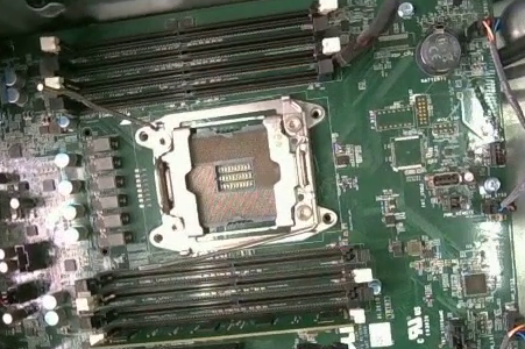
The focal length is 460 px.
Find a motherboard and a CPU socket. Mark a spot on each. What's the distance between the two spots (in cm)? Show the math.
Motherboard: pixel (250, 198), depth ~ 24.6 cm
CPU socket: pixel (235, 172), depth ~ 24.6 cm
Offset across the image ~ 1.6 cm
Depth offset = 24.6 - 24.6 = 0.0 cm
Distance = sqrt(offset across the image**2 + depth offset**2) = sqrt(1.6**2 + 0.0**2) = 1.6 cm
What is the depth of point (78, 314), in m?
0.260
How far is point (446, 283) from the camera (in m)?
0.246
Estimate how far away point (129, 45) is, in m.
0.243
